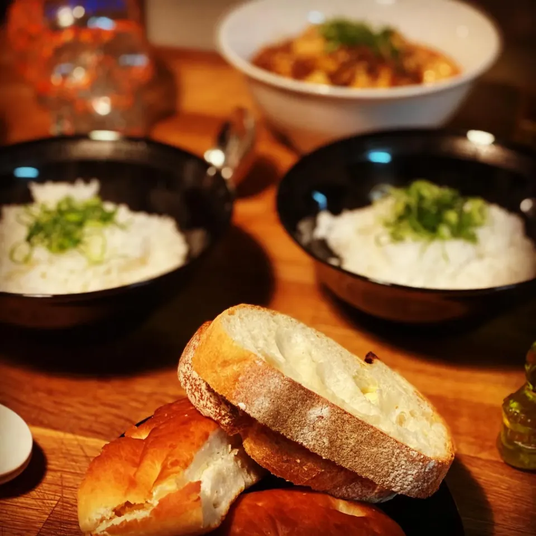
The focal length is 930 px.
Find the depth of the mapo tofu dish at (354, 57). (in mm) 625 millimeters
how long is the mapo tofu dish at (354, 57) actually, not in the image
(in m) 0.138 meters
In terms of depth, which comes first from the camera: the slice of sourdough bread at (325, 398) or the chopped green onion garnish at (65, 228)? the slice of sourdough bread
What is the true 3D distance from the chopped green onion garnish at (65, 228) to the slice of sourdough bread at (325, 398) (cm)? 20.6 centimeters
